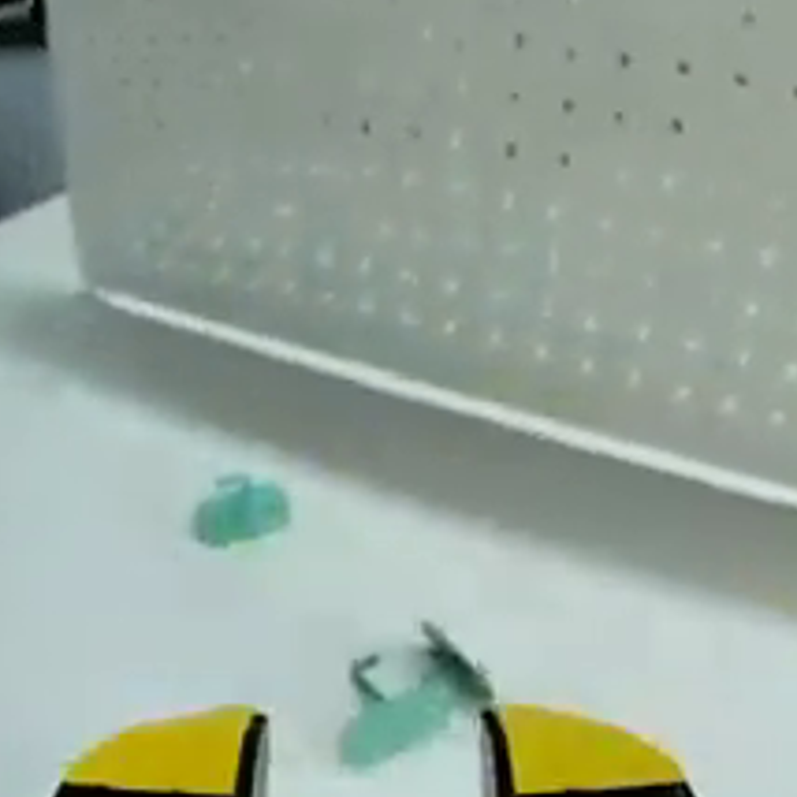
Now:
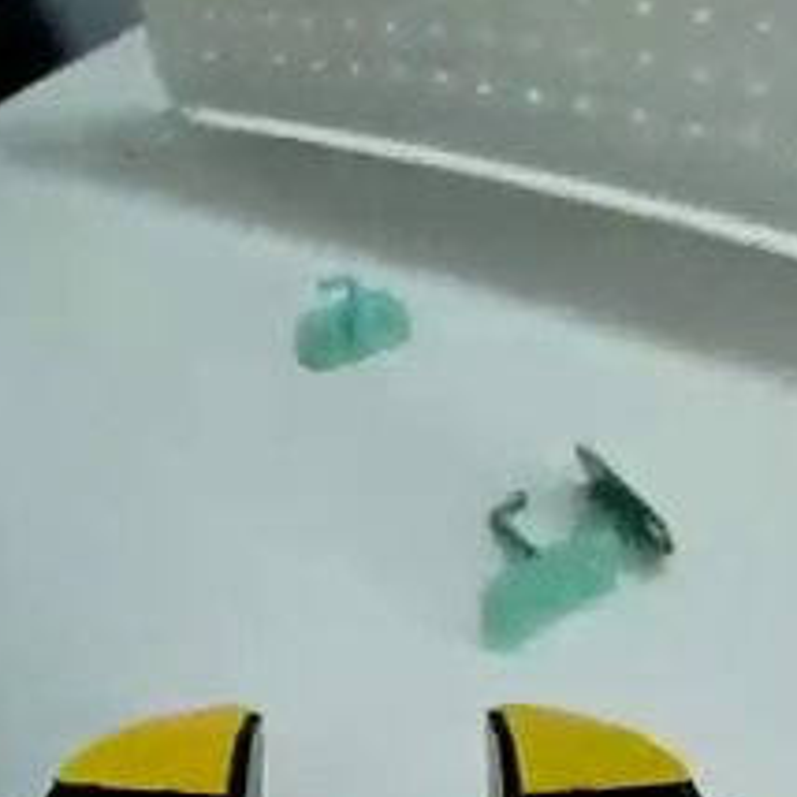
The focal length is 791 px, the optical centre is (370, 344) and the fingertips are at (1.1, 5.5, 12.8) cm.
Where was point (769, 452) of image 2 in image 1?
[583, 624]
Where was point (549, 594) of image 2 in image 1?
[394, 731]
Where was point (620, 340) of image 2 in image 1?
[467, 535]
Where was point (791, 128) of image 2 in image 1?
[629, 351]
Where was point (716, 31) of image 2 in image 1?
[571, 269]
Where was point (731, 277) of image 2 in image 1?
[566, 478]
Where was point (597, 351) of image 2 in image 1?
[448, 545]
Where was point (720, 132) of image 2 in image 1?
[567, 354]
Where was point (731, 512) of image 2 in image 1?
[554, 673]
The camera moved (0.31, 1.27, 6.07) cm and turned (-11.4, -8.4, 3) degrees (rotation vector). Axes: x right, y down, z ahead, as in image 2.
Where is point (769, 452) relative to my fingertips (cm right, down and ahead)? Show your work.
Same point in image 1: (583, 624)
Lens distortion: too large to triangulate
Depth by eye ≈ 24.1 cm
Right of the camera ≈ 13.4 cm
Down from the camera ≈ 3.7 cm
From the fingertips = (right, down, depth) − fingertips = (13.4, 3.7, 24.1) − (1.1, 5.5, 12.8) = (12.3, -1.8, 11.3) cm
Between the fingers? no
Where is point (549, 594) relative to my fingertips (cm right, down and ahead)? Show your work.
Same point in image 1: (394, 731)
Lens distortion: too large to triangulate
Depth by eye ≈ 21.1 cm
Right of the camera ≈ 5.0 cm
Down from the camera ≈ 7.0 cm
From the fingertips = (right, down, depth) − fingertips = (5.0, 7.0, 21.1) − (1.1, 5.5, 12.8) = (3.9, 1.5, 8.3) cm
Between the fingers? no
